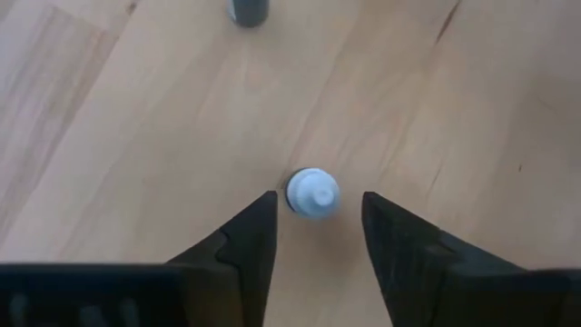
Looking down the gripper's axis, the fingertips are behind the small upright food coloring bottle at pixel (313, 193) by 0.007 m.
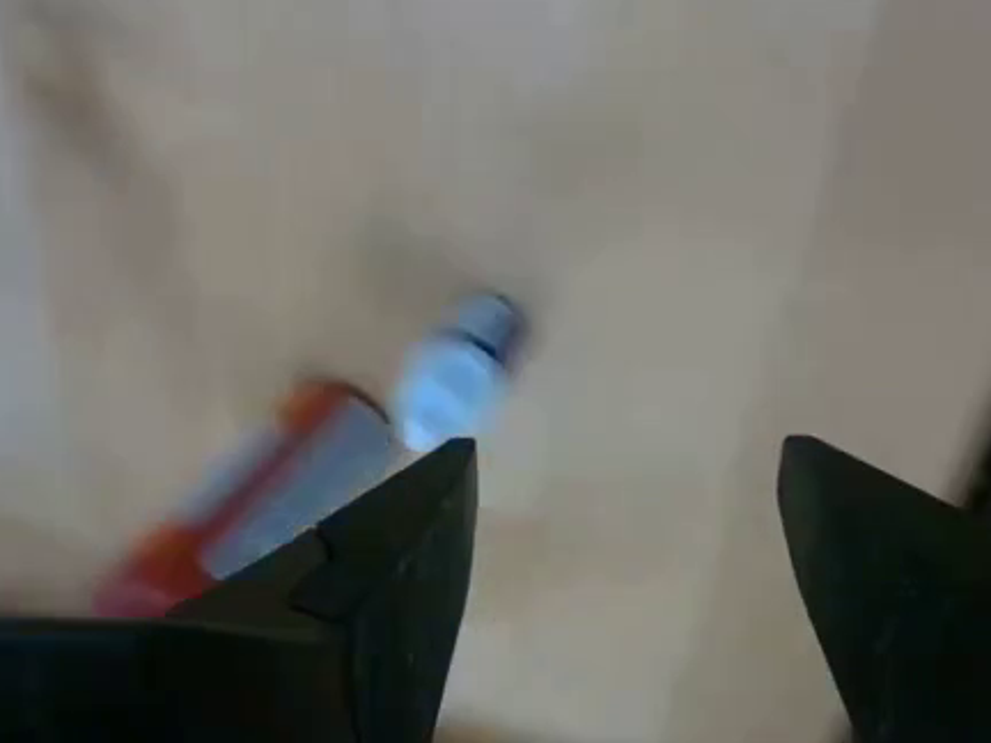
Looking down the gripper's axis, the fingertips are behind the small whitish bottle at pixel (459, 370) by 0.044 m.
